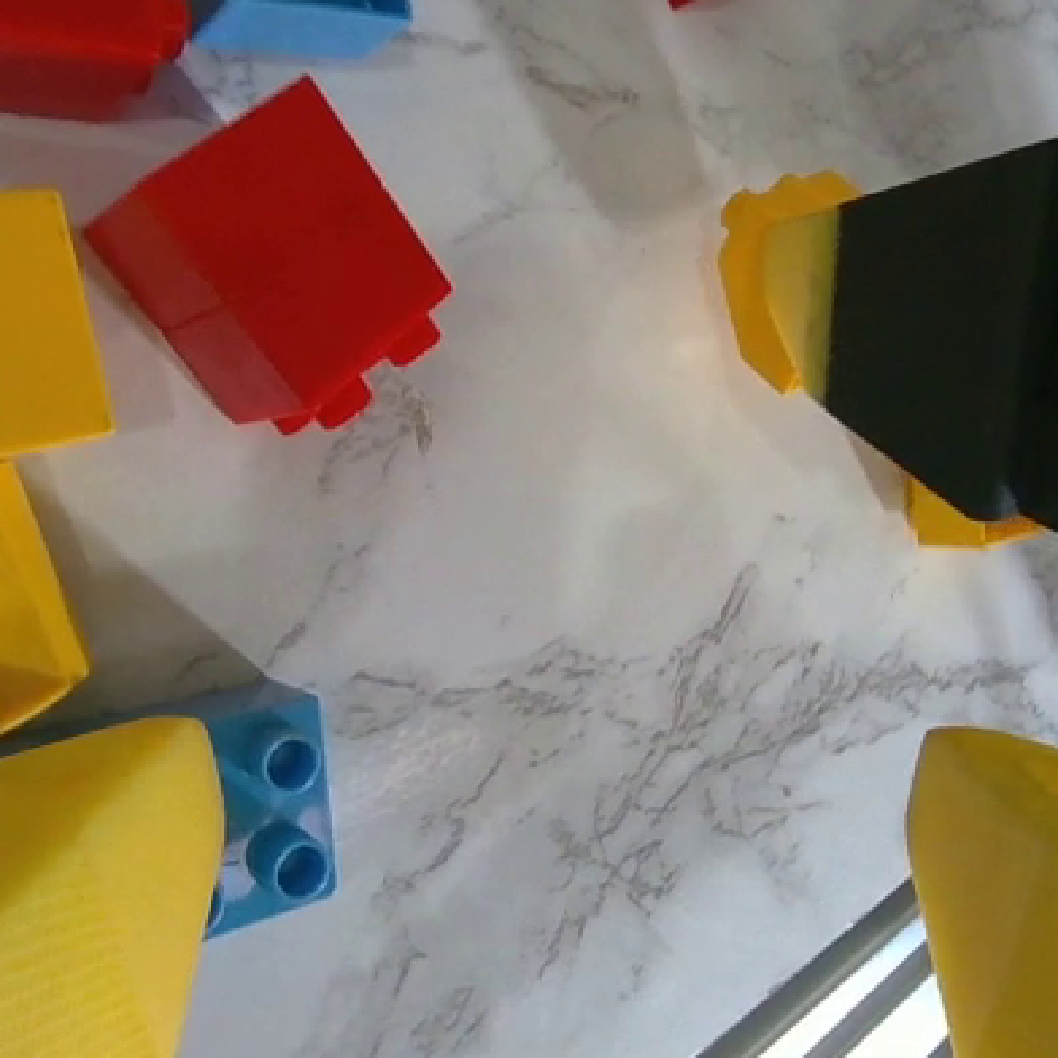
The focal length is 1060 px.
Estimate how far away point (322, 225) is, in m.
0.152
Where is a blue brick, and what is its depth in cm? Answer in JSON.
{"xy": [265, 808], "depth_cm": 15.4}
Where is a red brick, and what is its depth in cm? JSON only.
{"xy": [276, 252], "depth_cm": 14.7}
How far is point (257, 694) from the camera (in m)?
0.165
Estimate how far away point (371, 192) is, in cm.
15.7
